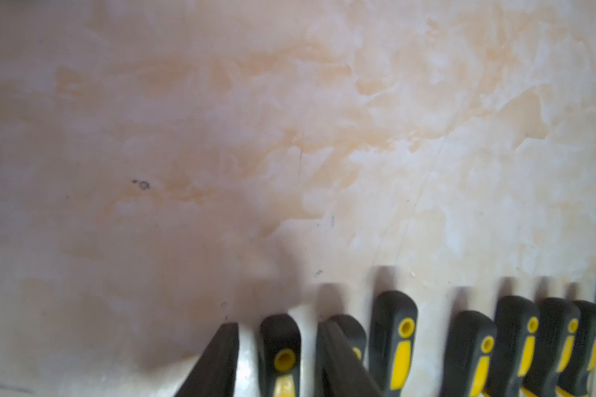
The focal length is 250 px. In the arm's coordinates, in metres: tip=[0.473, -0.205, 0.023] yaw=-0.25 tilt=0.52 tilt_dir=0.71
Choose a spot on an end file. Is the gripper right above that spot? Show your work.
End file: at (281, 360)
Where the gripper would land: (276, 335)
Offset right in the picture: about 0.001 m
Offset up in the picture: about -0.007 m
Picture right, in the arm's axes = (cos(yaw), sin(yaw)) = (cos(-0.25), sin(-0.25)) = (0.969, -0.247)
Picture up, in the arm's axes = (-sin(yaw), cos(yaw)) = (0.247, 0.969)
Move = offset right * picture right + offset up * picture up = 0.001 * (0.969, -0.247) + (-0.007) * (0.247, 0.969) = (-0.001, -0.007) m
Target = tip + move = (0.473, -0.205) + (-0.001, -0.007) = (0.472, -0.212) m
Distance to move = sqrt((-0.001)^2 + (-0.007)^2) = 0.007 m
Lined up (within 0.02 m)? 0.007 < 0.02, so yes
